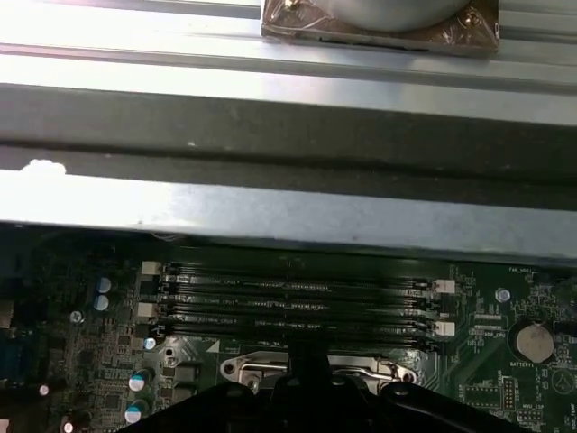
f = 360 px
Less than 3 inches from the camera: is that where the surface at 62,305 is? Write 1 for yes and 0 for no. 0
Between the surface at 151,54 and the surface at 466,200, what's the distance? Around 9.6 inches.
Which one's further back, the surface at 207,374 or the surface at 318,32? The surface at 318,32.
